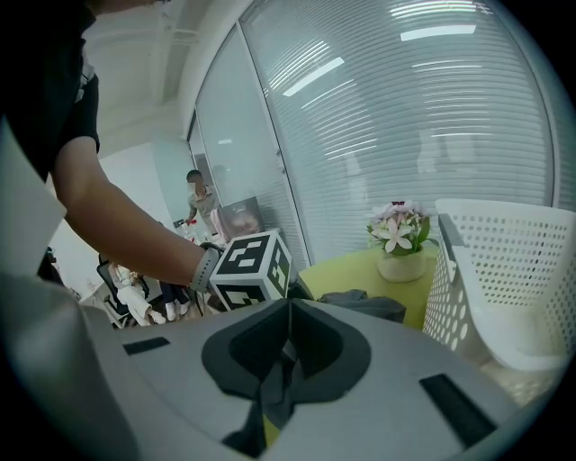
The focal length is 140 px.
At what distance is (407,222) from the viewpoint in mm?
241

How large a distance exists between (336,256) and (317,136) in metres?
0.59

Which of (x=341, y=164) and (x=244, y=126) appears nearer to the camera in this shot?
(x=341, y=164)

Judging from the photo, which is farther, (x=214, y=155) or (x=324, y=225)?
(x=214, y=155)

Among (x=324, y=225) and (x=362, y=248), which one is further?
(x=324, y=225)

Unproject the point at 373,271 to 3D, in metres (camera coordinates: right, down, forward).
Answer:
(0.257, 0.125, 0.364)

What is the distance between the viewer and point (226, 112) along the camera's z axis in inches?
31.13

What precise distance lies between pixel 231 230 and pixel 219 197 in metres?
0.94

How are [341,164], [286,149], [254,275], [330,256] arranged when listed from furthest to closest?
[330,256]
[286,149]
[341,164]
[254,275]

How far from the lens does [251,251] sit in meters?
0.14

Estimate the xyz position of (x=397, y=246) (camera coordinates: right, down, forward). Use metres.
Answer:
(0.245, 0.036, 0.260)

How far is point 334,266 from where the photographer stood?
443 mm

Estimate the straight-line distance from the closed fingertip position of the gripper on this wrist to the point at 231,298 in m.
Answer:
0.06

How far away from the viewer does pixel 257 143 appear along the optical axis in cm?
72.4

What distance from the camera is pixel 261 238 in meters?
0.15

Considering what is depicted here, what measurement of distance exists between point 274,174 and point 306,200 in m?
0.25

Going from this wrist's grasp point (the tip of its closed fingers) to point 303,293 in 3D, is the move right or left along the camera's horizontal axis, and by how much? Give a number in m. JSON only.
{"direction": "right", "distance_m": 0.033}

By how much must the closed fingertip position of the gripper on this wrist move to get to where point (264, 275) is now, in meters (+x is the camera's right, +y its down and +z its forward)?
(-0.014, -0.015, 0.003)

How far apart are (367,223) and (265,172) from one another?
2.046 ft

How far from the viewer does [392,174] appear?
15.20 inches

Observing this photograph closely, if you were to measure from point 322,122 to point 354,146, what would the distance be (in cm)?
16.8

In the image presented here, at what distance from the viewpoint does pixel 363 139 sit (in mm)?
399

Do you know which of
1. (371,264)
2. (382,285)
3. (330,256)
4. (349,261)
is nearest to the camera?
(382,285)

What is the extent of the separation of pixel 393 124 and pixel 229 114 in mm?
1055

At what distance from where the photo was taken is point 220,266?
0.13 metres

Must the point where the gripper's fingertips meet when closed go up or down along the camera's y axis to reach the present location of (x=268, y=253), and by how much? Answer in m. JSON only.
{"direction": "up", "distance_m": 0.031}

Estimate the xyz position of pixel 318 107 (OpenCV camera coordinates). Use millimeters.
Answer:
(119, -501, 439)
